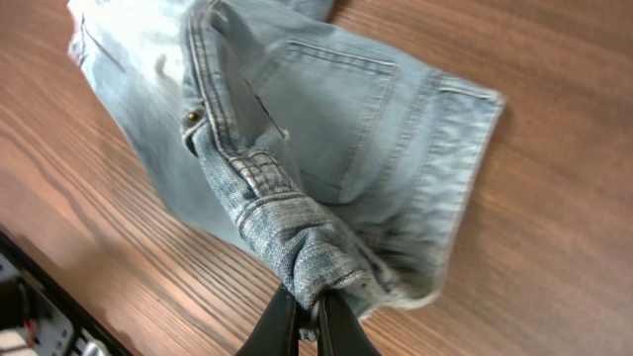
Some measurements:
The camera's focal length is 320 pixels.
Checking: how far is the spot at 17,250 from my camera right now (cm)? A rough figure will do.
I'd say 45 centimetres.
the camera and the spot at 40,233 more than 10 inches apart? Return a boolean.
True
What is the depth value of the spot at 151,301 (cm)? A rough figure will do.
The depth is 38 centimetres.
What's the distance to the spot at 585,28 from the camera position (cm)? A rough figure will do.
25 centimetres or so.
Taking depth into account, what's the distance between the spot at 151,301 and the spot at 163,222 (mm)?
Roughly 95 millimetres.
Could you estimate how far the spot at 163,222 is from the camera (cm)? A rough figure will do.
It's 38 centimetres away.
